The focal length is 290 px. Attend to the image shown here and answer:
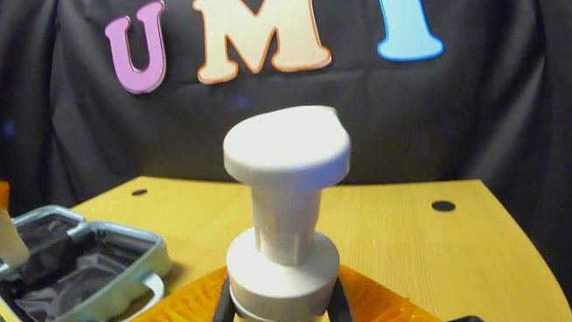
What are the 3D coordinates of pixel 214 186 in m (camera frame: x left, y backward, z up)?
(0.212, -0.812, -0.089)

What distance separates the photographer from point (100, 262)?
16.19 inches

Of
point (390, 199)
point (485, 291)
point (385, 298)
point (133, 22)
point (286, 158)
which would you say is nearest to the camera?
point (286, 158)

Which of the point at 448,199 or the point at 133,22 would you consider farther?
the point at 133,22

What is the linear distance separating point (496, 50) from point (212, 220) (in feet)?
2.99

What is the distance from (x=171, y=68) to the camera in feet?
2.46

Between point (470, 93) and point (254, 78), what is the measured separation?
0.60 m

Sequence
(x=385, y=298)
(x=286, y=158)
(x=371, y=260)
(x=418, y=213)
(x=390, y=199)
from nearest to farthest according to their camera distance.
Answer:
(x=286, y=158)
(x=385, y=298)
(x=371, y=260)
(x=418, y=213)
(x=390, y=199)

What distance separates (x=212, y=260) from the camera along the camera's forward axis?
0.47 m

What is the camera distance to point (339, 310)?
10.0cm

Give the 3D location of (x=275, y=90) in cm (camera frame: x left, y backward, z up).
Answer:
(2.6, -72.1, 21.2)

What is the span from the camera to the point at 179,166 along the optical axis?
2.790 feet

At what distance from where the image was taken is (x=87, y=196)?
39.93 inches

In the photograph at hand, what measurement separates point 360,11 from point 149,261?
2.548ft

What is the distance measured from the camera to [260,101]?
29.07 inches

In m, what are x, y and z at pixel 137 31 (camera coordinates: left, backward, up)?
(0.487, -0.729, 0.476)

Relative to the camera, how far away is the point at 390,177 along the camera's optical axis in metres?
0.73

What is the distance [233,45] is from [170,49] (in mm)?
210

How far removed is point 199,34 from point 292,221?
0.80 meters

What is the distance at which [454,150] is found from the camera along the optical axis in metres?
0.67

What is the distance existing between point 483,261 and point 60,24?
1.67 meters

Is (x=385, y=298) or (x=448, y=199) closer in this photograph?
(x=385, y=298)

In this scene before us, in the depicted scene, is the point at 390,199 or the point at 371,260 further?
the point at 390,199
